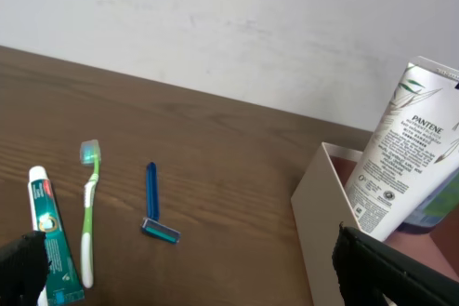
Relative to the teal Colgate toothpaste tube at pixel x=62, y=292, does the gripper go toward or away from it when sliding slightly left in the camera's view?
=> toward
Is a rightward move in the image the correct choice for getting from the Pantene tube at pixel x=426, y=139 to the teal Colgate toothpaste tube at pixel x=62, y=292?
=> no
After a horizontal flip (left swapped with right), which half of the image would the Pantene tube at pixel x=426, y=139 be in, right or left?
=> left
